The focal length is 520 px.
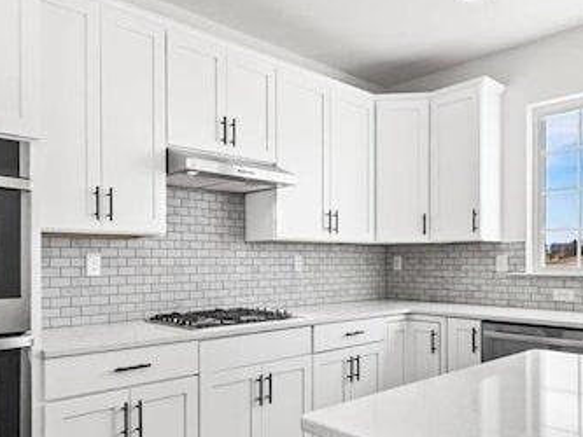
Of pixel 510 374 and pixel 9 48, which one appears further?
pixel 9 48

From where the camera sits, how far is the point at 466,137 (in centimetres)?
385

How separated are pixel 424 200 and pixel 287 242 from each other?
1.13m

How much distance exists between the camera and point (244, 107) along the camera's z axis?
10.3 ft

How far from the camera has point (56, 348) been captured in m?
1.97

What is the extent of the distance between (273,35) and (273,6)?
0.41 meters

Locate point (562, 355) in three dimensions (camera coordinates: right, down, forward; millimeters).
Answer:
(956, 493, 1886)

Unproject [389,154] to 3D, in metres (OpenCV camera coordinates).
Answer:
(0.72, -0.46, 4.05)

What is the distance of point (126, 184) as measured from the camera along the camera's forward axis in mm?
2543

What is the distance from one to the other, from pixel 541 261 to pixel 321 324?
179 cm

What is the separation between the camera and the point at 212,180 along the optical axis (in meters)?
2.98

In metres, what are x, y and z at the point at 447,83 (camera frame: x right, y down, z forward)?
(1.21, -1.05, 4.32)

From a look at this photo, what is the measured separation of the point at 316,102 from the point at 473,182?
4.08 ft

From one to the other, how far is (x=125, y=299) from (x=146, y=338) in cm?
62

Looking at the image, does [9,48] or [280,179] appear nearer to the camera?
[9,48]

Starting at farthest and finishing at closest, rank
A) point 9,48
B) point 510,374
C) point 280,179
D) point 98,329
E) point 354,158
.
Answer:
point 354,158 → point 280,179 → point 98,329 → point 9,48 → point 510,374

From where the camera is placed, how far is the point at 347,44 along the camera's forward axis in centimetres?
382

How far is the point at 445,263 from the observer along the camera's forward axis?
13.9 feet

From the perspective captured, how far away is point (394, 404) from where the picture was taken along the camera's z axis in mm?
1260

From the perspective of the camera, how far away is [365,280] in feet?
14.6

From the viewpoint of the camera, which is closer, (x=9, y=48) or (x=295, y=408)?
(x=9, y=48)

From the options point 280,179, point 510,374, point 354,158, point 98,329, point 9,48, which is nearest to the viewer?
point 510,374

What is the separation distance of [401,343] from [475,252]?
3.20 feet
